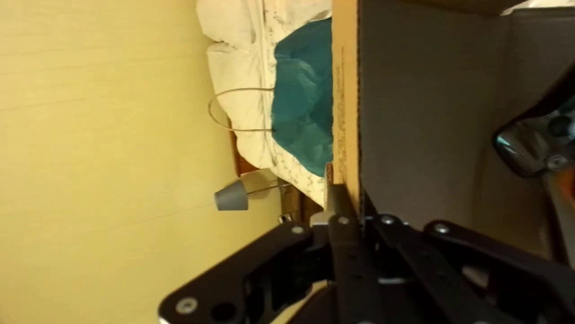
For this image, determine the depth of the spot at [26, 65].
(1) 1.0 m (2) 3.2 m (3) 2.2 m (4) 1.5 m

4

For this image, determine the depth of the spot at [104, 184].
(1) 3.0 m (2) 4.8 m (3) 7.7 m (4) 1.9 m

4

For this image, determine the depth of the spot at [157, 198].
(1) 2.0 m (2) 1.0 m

1

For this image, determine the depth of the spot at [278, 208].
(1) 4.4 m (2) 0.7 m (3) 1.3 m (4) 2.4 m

4

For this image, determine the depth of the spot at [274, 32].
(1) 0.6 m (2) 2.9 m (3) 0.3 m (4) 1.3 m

4

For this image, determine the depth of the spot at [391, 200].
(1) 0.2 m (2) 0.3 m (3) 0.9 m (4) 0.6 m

1

